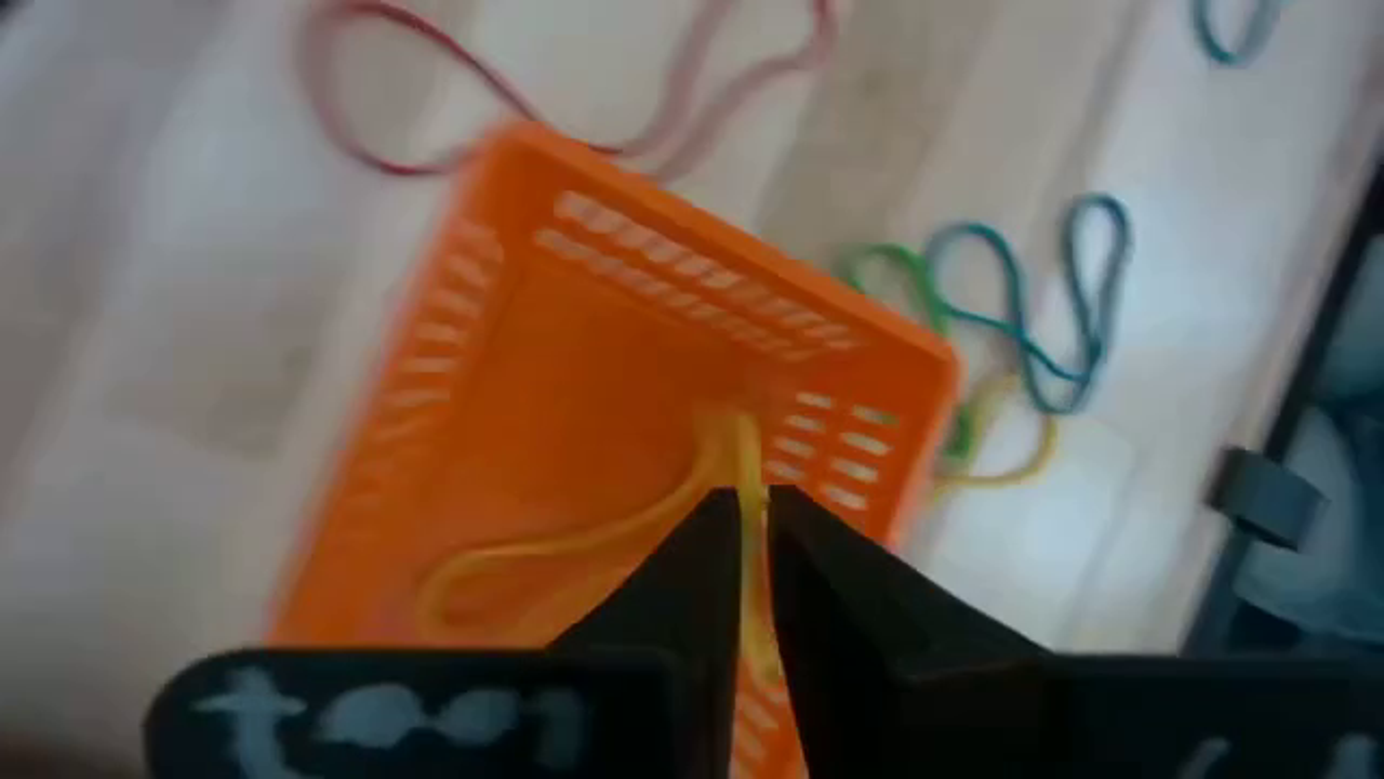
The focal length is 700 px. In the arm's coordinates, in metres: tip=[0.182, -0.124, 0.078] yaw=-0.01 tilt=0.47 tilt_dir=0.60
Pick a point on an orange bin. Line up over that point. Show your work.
Orange bin: at (543, 368)
Going straight down, the gripper lands at: (612, 444)
Gap right in the picture ≈ -0.018 m
Gap up in the picture ≈ 0.021 m
Picture right, in the arm's axes = (cos(yaw), sin(yaw)) = (cos(-0.01), sin(-0.01)) = (1.000, -0.010)
Picture up, in the arm's axes = (-sin(yaw), cos(yaw)) = (0.010, 1.000)
Move = gap right × picture right + gap up × picture up = -0.018 × (1.000, -0.010) + 0.021 × (0.010, 1.000) = (-0.018, 0.021) m
Goal = tip + move = (0.182, -0.124) + (-0.018, 0.021) = (0.164, -0.103) m
Distance to move = √((-0.018)² + 0.021²) = 0.028 m
Lined up to begin with (within 0.02 m)? 0.028 ≥ 0.02, so no
